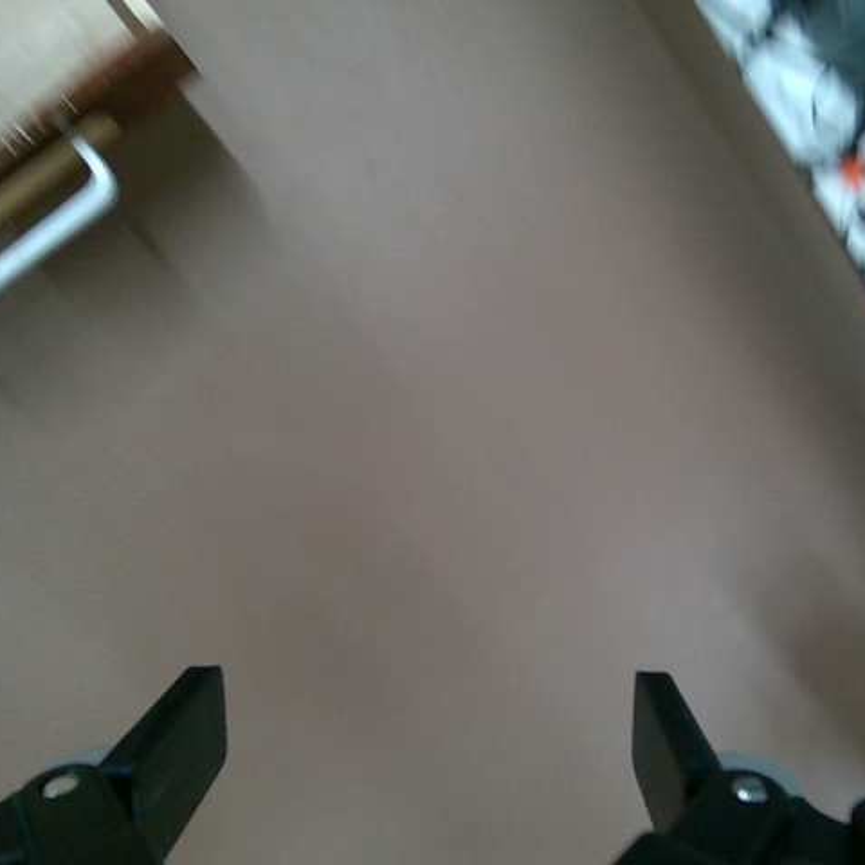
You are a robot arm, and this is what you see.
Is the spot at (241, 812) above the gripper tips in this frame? no
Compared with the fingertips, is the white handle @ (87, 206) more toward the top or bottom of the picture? top
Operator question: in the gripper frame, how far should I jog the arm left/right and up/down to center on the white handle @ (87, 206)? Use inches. 9.0 inches to the left, 6.6 inches up
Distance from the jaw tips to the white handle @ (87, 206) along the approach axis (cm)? 28.2 centimeters
